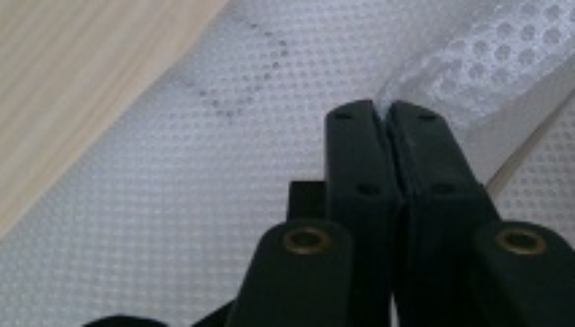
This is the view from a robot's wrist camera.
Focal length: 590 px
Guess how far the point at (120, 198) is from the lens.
about 0.218 m
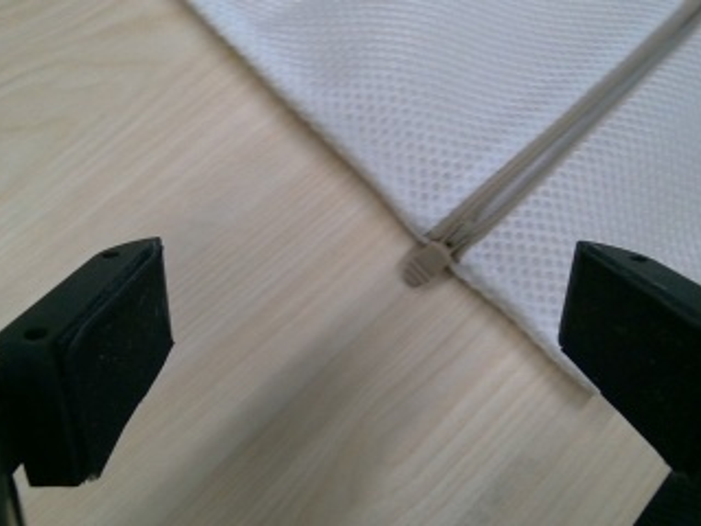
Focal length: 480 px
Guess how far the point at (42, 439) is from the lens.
about 0.065 m
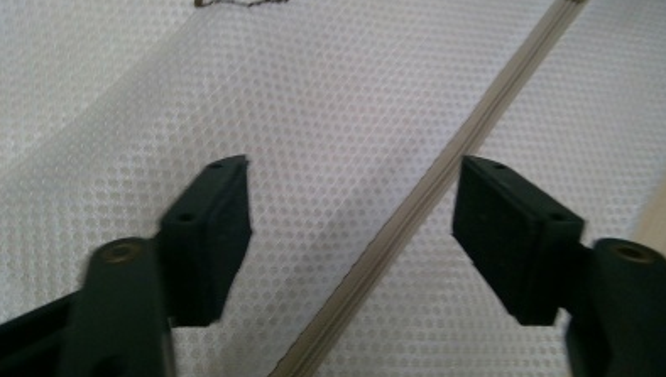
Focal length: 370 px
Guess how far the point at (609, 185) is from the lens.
about 0.178 m
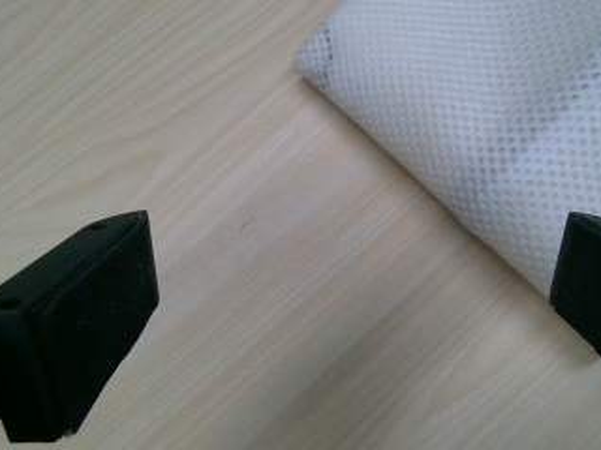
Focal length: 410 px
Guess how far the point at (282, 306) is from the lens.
about 0.182 m
